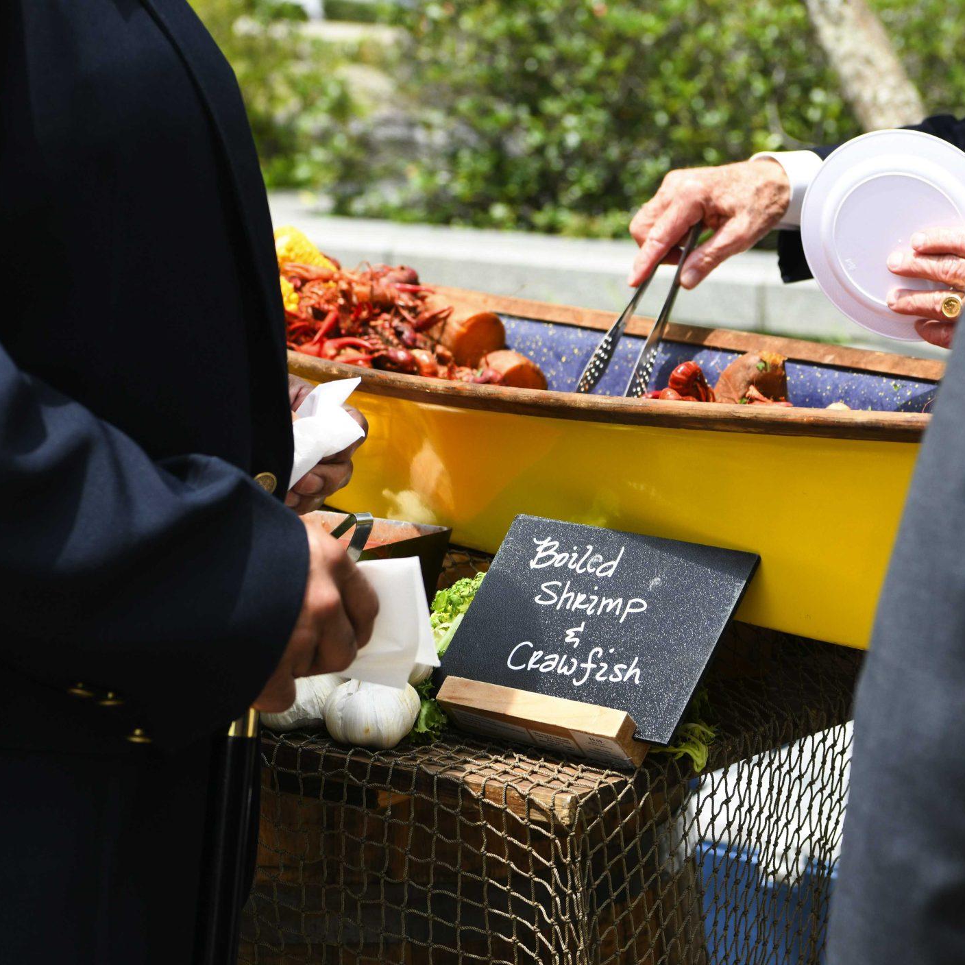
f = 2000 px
Estimate the camera's range to the point at (382, 484). A rough figure will do. Say it as you would aloud.
two hundred thirty-three centimetres
Which of the two, the white napkin at (395, 625) or the white plastic plate, is further from the camera?
the white plastic plate
depth of the metal tongs at (653, 337)
A rough figure will do. Say it as you would aloud.
two hundred forty-six centimetres
Give me the range from the camera to the wooden sign stand. A rough figure will do. Say it as you would aloud.
one hundred ninety-one centimetres
